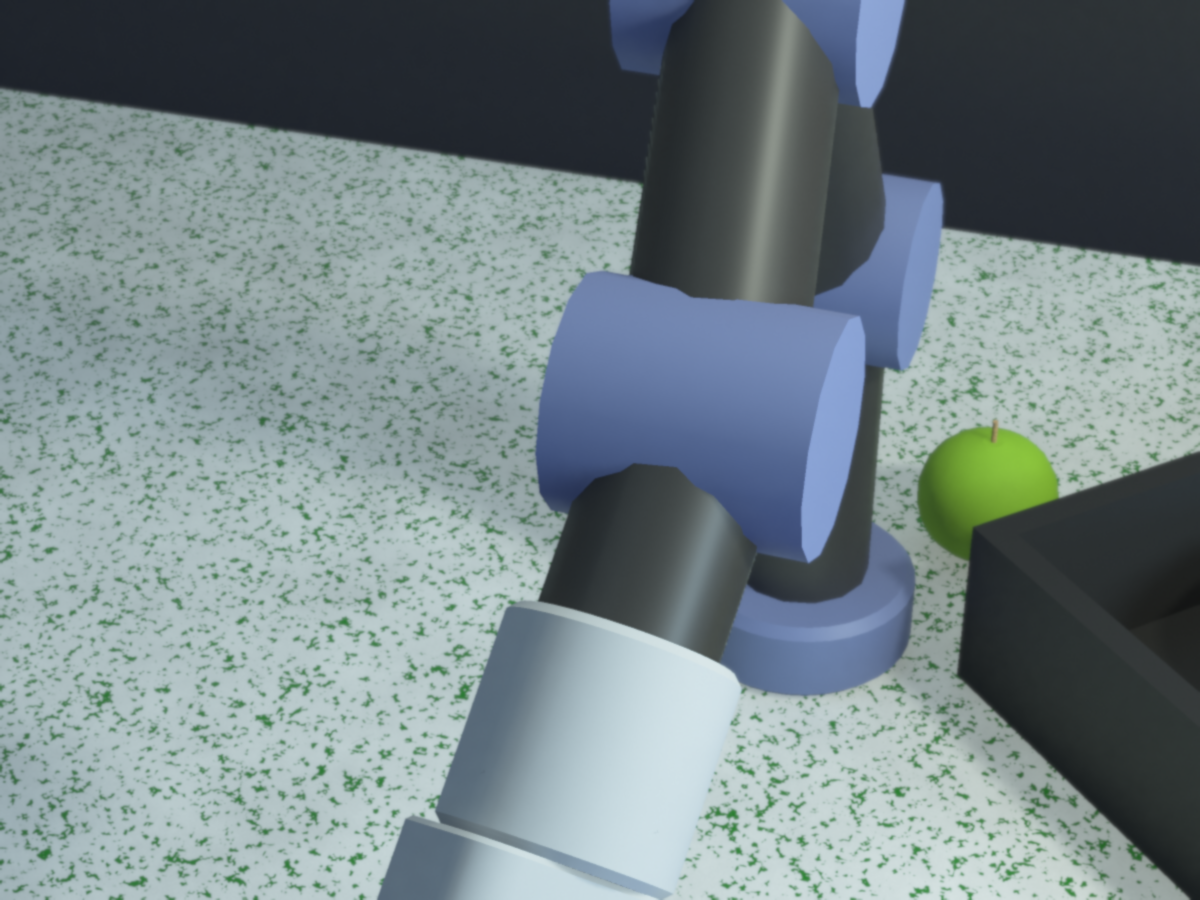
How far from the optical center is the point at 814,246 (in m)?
0.796

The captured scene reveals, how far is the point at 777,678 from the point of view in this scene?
3.534ft

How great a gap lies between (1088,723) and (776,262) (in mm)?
317

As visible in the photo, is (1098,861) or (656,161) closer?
(656,161)

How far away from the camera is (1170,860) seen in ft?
3.250

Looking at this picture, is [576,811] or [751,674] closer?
[576,811]

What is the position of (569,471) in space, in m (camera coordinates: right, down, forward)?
(-0.009, 0.006, 0.763)

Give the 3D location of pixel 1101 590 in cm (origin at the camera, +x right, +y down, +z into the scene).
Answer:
(20.5, 5.8, 109.2)

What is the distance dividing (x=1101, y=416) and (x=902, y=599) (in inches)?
8.72

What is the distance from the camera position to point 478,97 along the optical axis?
1607 mm

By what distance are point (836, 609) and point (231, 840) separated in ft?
0.846

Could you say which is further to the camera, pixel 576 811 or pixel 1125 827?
pixel 1125 827

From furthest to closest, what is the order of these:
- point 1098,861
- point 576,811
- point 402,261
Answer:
point 402,261, point 1098,861, point 576,811

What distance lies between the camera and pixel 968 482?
1.129 meters

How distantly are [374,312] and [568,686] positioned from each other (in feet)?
2.041

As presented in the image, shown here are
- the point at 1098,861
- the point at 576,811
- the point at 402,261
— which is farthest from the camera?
the point at 402,261

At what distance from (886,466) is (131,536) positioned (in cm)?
34.2

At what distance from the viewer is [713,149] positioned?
788 mm

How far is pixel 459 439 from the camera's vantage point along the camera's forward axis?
48.74 inches

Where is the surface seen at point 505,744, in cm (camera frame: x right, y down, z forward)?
(-2.6, 8.1, 73.5)

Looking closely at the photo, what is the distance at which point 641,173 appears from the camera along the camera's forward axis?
160.3 centimetres

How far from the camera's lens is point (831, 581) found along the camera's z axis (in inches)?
42.36

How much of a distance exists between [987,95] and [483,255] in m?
0.325
